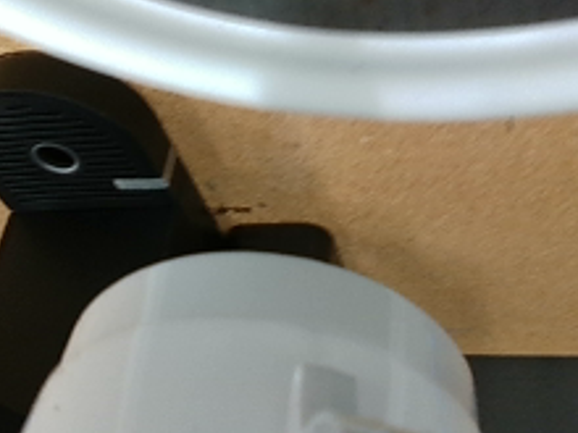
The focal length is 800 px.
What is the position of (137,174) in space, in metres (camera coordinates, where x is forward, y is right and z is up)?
(0.473, -0.089, 0.025)

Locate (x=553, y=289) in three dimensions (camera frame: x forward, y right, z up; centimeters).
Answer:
(58.1, 18.7, -5.2)

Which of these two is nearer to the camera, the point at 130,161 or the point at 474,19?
the point at 474,19

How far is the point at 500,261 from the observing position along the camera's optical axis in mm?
558

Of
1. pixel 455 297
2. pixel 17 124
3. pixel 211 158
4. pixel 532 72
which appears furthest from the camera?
pixel 455 297

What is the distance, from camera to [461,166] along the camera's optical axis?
47.9 centimetres

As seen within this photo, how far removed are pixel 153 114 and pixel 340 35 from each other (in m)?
0.315

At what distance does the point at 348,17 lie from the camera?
0.162m

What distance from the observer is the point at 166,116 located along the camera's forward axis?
0.472 m

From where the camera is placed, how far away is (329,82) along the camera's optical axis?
0.164 m

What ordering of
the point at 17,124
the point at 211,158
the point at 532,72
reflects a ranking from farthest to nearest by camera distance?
the point at 211,158 → the point at 17,124 → the point at 532,72

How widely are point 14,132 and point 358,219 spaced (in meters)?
0.224

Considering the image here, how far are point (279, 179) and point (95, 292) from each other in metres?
0.134

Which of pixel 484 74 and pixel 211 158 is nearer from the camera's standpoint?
pixel 484 74

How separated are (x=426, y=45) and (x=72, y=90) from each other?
30.3 cm

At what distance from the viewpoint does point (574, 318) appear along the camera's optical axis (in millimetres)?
613

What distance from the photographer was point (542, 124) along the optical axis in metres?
0.440

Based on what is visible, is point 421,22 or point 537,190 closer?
point 421,22

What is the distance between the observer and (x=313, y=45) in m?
0.165

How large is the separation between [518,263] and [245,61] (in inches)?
16.99

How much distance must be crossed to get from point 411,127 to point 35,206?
0.243m

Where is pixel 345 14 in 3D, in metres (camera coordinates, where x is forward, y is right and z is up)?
(0.162, 0.011, 0.041)

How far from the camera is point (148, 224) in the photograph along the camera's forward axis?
0.492 metres
